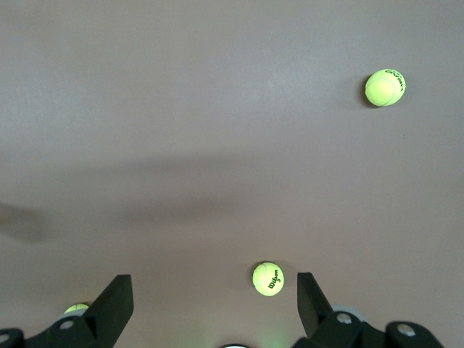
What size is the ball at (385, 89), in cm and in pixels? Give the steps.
Physical span ~ 6.5 cm
Opposite edges: (385, 69), (385, 105)
Apparent span = 105 - 69 = 36 px
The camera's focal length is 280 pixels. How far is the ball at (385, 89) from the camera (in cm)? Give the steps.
Depth = focal length * physical span / apparent span = 280 * 6.5 / 36 = 50.6 cm
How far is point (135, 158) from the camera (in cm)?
60.4
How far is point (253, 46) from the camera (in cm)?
54.7
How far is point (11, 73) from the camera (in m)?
0.574
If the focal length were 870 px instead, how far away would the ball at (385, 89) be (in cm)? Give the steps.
Depth = focal length * physical span / apparent span = 870 * 6.5 / 36 = 157.1 cm
